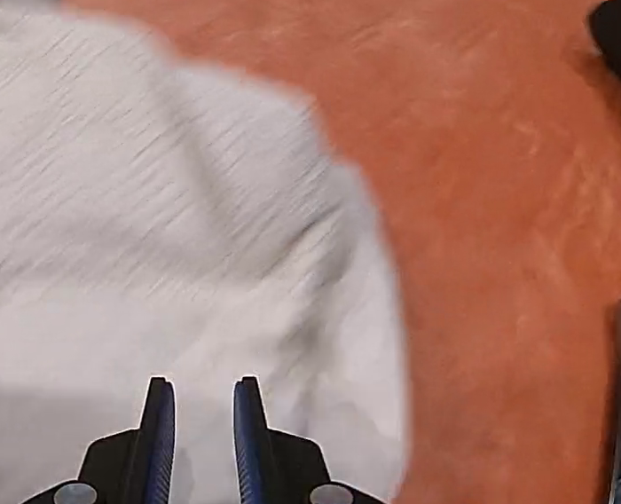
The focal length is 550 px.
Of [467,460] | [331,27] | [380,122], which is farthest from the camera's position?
[331,27]

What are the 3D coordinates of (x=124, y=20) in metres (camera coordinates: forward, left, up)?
(0.579, 0.210, 0.277)

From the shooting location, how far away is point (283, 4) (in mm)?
595

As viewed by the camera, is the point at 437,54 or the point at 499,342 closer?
the point at 499,342

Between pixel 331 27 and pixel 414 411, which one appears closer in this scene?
pixel 414 411

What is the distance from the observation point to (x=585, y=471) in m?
0.268

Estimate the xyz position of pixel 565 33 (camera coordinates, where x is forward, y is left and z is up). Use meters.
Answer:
(0.573, -0.321, 0.257)

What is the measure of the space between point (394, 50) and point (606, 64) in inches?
10.09

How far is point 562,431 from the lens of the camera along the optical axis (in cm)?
28.5

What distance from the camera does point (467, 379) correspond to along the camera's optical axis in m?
0.306

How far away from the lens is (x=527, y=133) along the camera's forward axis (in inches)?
17.53

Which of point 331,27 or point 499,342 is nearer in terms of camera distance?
point 499,342

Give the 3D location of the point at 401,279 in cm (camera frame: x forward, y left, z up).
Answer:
(34.7, -5.9, -1.8)

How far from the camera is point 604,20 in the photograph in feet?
1.593

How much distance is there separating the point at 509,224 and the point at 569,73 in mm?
255

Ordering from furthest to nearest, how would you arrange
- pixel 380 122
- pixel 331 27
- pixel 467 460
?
pixel 331 27 > pixel 380 122 > pixel 467 460

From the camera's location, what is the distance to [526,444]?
0.281 meters

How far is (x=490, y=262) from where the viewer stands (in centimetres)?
35.7

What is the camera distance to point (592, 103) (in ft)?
1.577

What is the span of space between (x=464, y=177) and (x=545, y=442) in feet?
0.678

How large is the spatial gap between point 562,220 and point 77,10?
60.6 centimetres

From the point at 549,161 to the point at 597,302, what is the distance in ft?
0.445
